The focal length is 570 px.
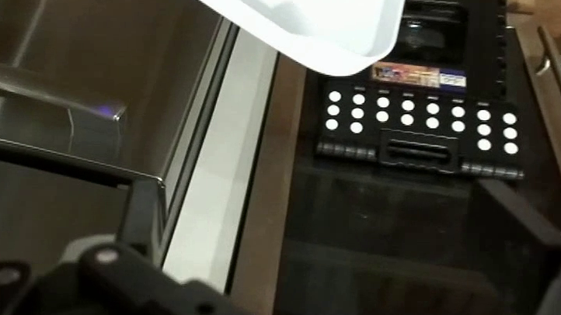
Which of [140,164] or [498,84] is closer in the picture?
[140,164]

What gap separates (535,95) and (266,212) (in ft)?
1.685

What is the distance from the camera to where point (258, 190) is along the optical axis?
2.708ft

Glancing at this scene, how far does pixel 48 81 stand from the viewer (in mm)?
695

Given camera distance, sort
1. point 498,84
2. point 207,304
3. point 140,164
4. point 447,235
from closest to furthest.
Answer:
point 207,304, point 140,164, point 447,235, point 498,84

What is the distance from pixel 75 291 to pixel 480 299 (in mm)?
714

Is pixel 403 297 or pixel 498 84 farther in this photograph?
pixel 498 84

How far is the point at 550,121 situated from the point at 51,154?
75.3 cm

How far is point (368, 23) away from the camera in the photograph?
36.5 centimetres

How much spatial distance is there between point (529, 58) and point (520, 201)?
102.8 cm

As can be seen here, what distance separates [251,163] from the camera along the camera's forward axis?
85.8cm

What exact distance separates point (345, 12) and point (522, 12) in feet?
3.264

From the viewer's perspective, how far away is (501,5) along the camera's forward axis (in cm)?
105.7

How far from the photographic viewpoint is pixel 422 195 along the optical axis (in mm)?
857

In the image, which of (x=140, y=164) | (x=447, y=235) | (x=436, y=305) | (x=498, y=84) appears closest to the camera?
(x=140, y=164)

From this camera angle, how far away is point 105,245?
0.117 metres

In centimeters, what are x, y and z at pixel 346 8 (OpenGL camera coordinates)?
(4.1, 9.4, -36.6)

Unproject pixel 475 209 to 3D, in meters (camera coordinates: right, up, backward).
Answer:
(0.053, -0.014, -0.165)

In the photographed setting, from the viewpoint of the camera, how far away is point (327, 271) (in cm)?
74.9

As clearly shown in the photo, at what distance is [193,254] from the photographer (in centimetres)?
72.7

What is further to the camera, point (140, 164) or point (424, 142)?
point (424, 142)

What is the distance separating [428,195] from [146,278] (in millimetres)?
786

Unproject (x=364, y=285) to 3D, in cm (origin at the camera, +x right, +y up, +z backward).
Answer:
(10.4, -16.1, -74.2)
